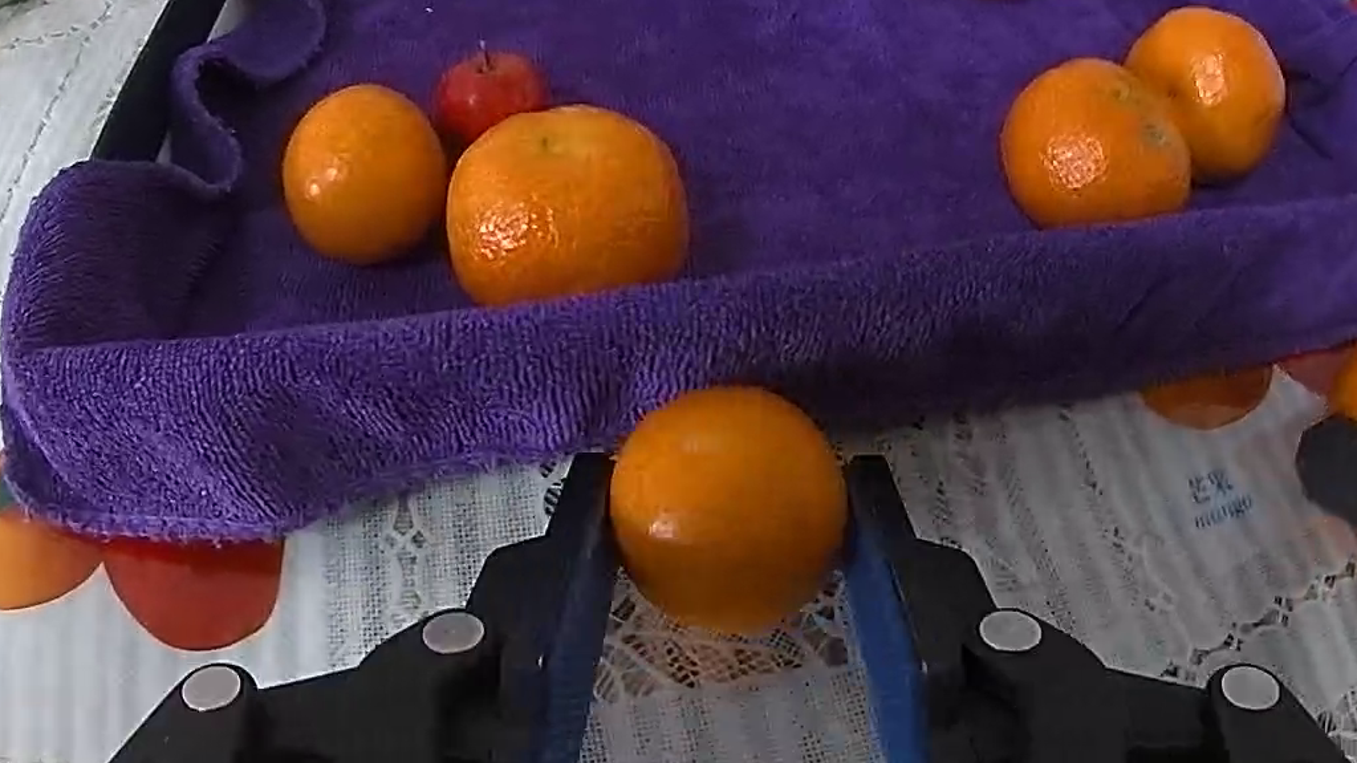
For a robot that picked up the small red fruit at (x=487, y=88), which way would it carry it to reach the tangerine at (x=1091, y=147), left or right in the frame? right
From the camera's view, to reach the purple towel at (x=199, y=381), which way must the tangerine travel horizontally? left
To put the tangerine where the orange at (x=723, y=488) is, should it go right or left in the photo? left
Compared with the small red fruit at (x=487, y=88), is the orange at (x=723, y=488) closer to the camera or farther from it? closer
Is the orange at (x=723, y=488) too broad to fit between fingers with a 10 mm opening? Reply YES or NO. YES
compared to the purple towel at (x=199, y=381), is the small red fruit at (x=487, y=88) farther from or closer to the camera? farther
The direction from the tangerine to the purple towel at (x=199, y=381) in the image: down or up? down
